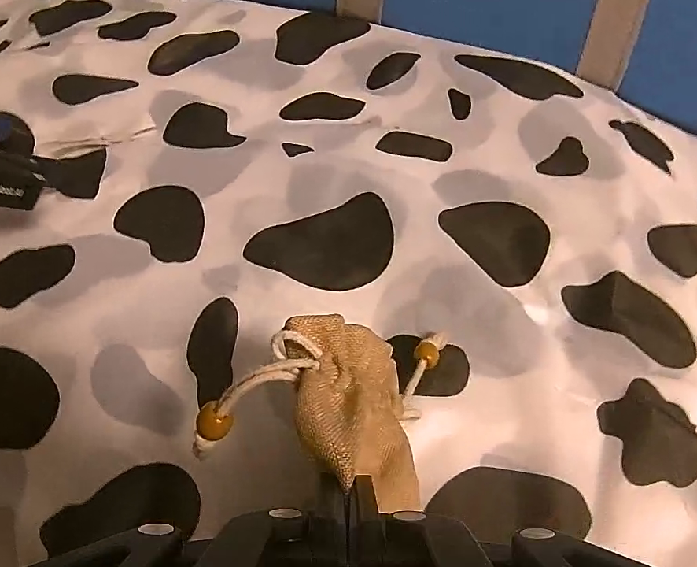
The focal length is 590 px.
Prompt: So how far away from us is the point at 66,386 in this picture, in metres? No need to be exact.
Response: 0.26m

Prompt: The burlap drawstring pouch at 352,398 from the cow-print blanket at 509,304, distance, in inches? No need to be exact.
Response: 6in

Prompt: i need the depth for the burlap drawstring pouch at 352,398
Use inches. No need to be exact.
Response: 7in

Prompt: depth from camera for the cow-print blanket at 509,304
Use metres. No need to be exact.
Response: 0.30m

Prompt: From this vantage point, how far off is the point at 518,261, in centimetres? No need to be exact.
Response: 33cm

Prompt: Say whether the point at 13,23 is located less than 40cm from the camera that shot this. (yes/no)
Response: No

